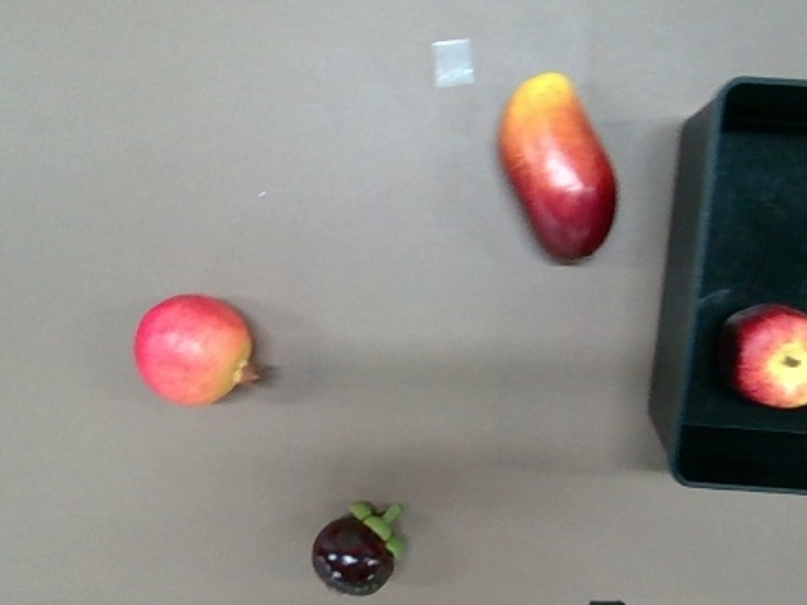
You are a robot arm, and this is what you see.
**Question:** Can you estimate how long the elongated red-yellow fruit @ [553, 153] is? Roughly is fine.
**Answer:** Somewhere around 12 centimetres.

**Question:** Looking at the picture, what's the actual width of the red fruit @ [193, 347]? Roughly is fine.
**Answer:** Just about 8 centimetres.

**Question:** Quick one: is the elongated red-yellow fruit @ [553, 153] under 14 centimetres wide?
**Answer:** Yes

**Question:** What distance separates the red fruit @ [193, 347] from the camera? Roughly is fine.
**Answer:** Close to 48 centimetres.

